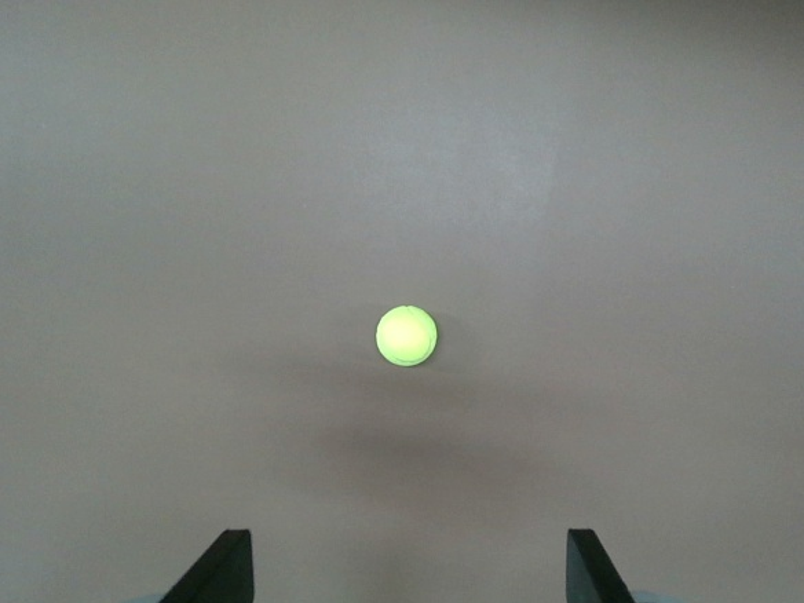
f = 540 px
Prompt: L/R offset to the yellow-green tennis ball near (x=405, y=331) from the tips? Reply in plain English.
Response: Looks like 3.2 cm to the left.

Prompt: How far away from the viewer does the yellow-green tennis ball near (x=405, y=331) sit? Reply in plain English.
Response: About 56.3 cm.

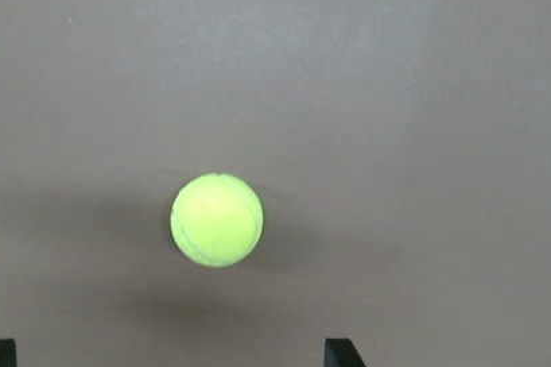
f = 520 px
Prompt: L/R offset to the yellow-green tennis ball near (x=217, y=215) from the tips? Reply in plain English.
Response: Looks like 1.8 cm to the right.

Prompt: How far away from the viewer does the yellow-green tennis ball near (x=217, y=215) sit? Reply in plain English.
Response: About 35.2 cm.

